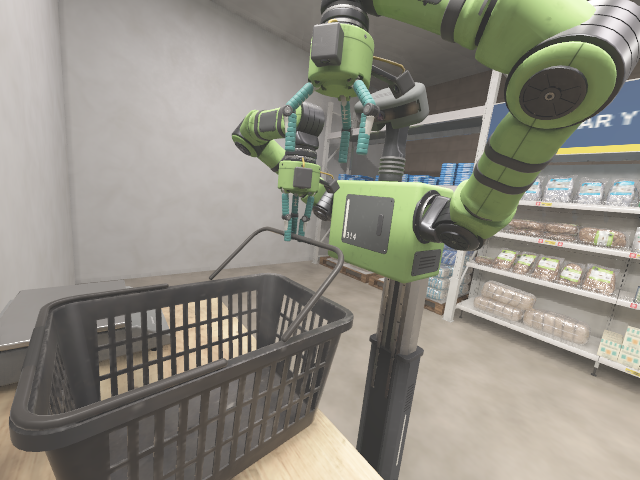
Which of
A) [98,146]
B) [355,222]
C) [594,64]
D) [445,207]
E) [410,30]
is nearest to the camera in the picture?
[594,64]

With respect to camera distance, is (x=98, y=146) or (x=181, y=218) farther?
(x=181, y=218)

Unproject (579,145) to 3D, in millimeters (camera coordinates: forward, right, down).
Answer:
(2223, 2224, -810)

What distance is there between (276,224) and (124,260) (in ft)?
7.414

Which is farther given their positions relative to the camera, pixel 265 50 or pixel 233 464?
pixel 265 50

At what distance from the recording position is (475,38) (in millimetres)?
271

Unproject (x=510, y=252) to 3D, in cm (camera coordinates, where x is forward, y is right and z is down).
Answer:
(282.8, 207.7, 13.6)

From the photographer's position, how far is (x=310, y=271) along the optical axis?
15.057 feet

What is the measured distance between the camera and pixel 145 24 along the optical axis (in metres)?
3.053

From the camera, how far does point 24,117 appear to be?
1353 mm

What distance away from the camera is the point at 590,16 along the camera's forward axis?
0.225 m

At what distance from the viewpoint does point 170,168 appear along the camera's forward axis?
11.458ft

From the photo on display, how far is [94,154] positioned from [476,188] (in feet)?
12.975

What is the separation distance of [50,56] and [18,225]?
1.894 meters

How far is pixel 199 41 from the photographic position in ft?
11.214

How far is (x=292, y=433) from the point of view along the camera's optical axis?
0.469 meters

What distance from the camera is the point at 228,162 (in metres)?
3.950

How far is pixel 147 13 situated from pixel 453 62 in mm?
4400

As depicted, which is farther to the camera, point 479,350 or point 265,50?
point 265,50

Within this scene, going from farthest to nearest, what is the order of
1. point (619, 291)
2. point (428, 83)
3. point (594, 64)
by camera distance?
point (428, 83) > point (619, 291) > point (594, 64)

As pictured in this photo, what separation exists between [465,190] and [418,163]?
5.530m

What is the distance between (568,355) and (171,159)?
16.779 feet

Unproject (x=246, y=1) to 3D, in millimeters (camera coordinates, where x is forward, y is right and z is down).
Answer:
(3353, -950, -3083)
